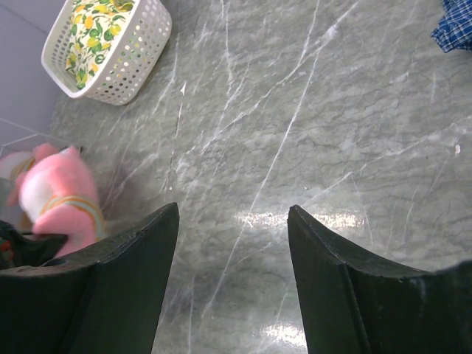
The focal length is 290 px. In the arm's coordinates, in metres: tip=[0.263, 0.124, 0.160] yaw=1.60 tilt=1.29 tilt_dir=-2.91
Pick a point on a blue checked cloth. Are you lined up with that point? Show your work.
Blue checked cloth: pixel (453, 35)
Spot straight below the gripper: (333, 241)
Gap right in the image ≈ 0.118 m
Gap up in the image ≈ 0.127 m
Image right, in the arm's axes = (cos(yaw), sin(yaw)) = (cos(1.60), sin(1.60)) = (-0.029, 1.000)
Image up, in the arm's axes = (-sin(yaw), cos(yaw)) = (-1.000, -0.029)
Move = gap right × image right + gap up × image up = 0.118 × (-0.029, 1.000) + 0.127 × (-1.000, -0.029) = (-0.130, 0.114) m
New position = tip + move = (0.263, 0.124) + (-0.130, 0.114) = (0.133, 0.238) m
Length of the move = √((-0.130)² + 0.114²) = 0.173 m
Lined up (within 0.02 m)? 0.173 ≥ 0.02, so no
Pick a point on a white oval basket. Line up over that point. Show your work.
White oval basket: pixel (131, 58)
Spot straight below the gripper: (333, 241)
Gap right in the image ≈ -0.276 m
Gap up in the image ≈ 0.305 m
Image right, in the arm's axes = (cos(yaw), sin(yaw)) = (cos(1.60), sin(1.60)) = (-0.029, 1.000)
Image up, in the arm's axes = (-sin(yaw), cos(yaw)) = (-1.000, -0.029)
Move = gap right × image right + gap up × image up = -0.276 × (-0.029, 1.000) + 0.305 × (-1.000, -0.029) = (-0.297, -0.285) m
New position = tip + move = (0.263, 0.124) + (-0.297, -0.285) = (-0.034, -0.161) m
Length of the move = √((-0.297)² + (-0.285)²) = 0.412 m
Lined up before moving (within 0.02 m)? 0.412 ≥ 0.02, so no
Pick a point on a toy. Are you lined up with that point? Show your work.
Toy: pixel (56, 193)
Spot straight below the gripper: (333, 241)
Gap right in the image ≈ -0.317 m
Gap up in the image ≈ 0.072 m
Image right, in the arm's axes = (cos(yaw), sin(yaw)) = (cos(1.60), sin(1.60)) = (-0.029, 1.000)
Image up, in the arm's axes = (-sin(yaw), cos(yaw)) = (-1.000, -0.029)
Move = gap right × image right + gap up × image up = -0.317 × (-0.029, 1.000) + 0.072 × (-1.000, -0.029) = (-0.063, -0.319) m
New position = tip + move = (0.263, 0.124) + (-0.063, -0.319) = (0.200, -0.195) m
Length of the move = √((-0.063)² + (-0.319)²) = 0.325 m
Lined up (within 0.02 m)? 0.325 ≥ 0.02, so no
